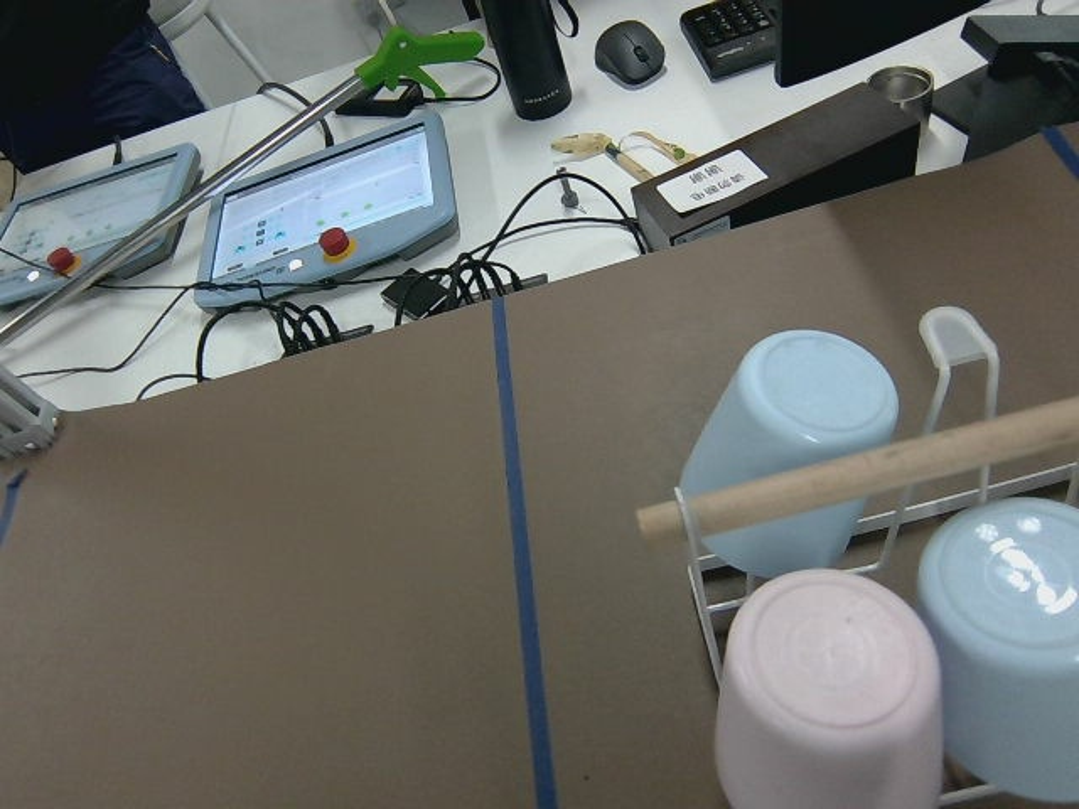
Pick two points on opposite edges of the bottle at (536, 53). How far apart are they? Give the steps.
Real span: about 6.5 cm
Edges: (502, 62), (559, 48)
Span in pixels = sqrt((559 - 502)^2 + (62 - 48)^2) = 59 px
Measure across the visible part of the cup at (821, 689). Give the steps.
Real span: about 5.9 cm
Edges: (720, 689), (939, 689)
Span in pixels = 939 - 720 = 219 px
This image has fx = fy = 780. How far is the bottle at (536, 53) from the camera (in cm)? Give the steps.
Distance = focal length * real span / span in pixels = 780 * 6.5 / 59 = 85.9 cm
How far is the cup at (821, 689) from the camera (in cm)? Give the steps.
Distance = focal length * real span / span in pixels = 780 * 5.9 / 219 = 21.0 cm
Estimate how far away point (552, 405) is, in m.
0.513
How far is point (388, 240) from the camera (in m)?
0.796
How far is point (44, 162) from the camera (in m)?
1.360
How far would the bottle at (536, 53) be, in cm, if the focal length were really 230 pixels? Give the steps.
Distance = focal length * real span / span in pixels = 230 * 6.5 / 59 = 25.3 cm
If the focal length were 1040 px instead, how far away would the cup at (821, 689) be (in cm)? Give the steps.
Distance = focal length * real span / span in pixels = 1040 * 5.9 / 219 = 28.0 cm
